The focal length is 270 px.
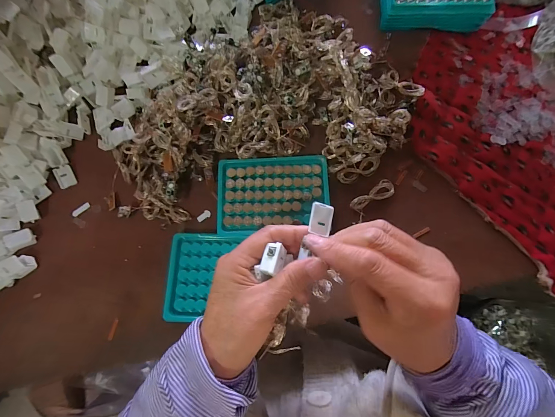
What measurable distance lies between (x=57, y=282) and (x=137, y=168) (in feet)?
0.545

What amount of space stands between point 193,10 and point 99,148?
0.787 feet

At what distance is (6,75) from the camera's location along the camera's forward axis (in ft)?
1.089

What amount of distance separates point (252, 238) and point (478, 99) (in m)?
0.340

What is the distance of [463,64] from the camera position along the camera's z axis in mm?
359

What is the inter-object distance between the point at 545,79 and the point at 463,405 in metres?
0.397

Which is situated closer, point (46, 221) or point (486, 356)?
point (486, 356)

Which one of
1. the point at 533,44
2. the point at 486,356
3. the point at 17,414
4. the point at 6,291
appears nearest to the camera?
the point at 486,356

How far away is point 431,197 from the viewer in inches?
12.88

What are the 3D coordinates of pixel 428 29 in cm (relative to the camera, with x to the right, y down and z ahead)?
(20.5, -24.2, 37.0)

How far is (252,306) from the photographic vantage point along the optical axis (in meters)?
0.211

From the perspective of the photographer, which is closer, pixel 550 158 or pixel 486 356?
pixel 486 356

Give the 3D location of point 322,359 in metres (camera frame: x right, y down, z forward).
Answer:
(0.054, 0.181, 0.329)

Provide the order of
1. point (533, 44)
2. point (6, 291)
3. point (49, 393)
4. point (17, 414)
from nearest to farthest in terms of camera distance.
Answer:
1. point (6, 291)
2. point (533, 44)
3. point (49, 393)
4. point (17, 414)

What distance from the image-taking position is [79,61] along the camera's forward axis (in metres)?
0.379

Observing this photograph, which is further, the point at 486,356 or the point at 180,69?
the point at 180,69

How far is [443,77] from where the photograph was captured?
0.352m

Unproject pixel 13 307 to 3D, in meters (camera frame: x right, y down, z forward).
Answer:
(-0.315, 0.118, 0.326)

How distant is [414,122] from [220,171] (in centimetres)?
24.6

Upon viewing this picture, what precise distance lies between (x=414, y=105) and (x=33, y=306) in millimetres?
523

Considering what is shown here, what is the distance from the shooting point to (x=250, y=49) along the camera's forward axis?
327mm

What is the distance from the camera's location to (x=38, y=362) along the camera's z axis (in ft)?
1.064

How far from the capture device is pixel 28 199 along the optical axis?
0.339m
